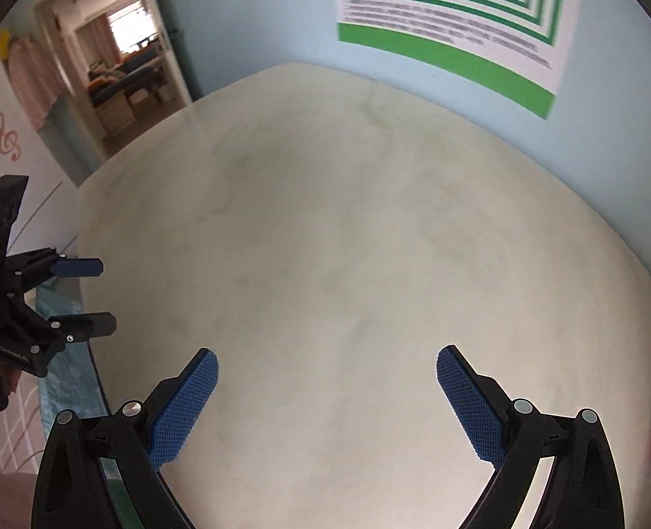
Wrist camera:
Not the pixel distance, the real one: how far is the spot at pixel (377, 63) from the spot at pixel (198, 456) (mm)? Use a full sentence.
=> The straight-line distance between the spot at pixel (377, 63) and the spot at pixel (198, 456) is 685 mm.
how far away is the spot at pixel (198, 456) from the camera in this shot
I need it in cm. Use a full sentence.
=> The camera sees the spot at pixel (198, 456) at a depth of 17.7 cm.
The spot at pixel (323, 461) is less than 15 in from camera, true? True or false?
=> true
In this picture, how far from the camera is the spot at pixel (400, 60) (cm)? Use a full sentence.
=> The distance from the camera to the spot at pixel (400, 60) is 40.9 cm.
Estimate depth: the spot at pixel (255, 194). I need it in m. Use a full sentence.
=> The spot at pixel (255, 194) has a depth from the camera of 0.325 m.
